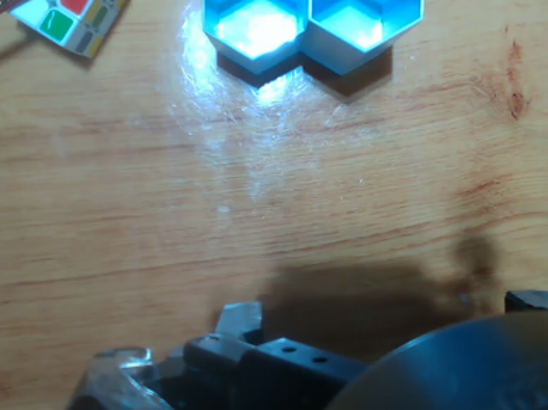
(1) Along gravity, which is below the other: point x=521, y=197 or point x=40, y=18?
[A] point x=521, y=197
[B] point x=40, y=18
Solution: [A]
